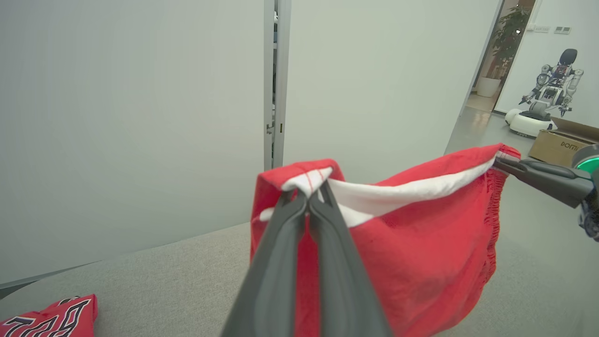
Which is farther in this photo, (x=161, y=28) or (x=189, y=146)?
(x=189, y=146)

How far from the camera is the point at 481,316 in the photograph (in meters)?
0.394

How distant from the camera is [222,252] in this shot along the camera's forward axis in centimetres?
47.0

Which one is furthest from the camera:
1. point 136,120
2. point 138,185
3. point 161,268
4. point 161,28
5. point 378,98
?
point 378,98

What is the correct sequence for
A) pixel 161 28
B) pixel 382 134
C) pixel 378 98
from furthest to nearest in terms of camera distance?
1. pixel 382 134
2. pixel 378 98
3. pixel 161 28

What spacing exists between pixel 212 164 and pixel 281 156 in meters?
0.253

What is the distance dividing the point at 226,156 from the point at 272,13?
1.508 ft

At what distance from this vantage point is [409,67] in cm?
93.3

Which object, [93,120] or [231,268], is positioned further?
[93,120]

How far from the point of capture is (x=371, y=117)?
0.970 m

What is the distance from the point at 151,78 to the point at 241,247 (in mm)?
492

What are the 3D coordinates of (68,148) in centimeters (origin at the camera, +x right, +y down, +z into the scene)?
(-60.2, -3.4, 57.2)

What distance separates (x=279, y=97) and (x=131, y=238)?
2.269ft

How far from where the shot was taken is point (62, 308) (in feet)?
0.974

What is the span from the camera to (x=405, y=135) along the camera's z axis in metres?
1.107

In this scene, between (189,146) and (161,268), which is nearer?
(161,268)

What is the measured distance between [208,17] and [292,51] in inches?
10.14

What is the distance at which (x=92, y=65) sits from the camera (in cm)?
52.5

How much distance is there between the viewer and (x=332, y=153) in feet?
3.159

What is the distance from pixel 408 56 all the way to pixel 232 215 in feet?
3.103

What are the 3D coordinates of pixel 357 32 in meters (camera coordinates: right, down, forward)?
(0.203, -0.445, 0.780)

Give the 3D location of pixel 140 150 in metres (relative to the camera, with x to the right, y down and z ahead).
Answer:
(-0.460, -0.031, 0.655)

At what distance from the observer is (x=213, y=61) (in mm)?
638
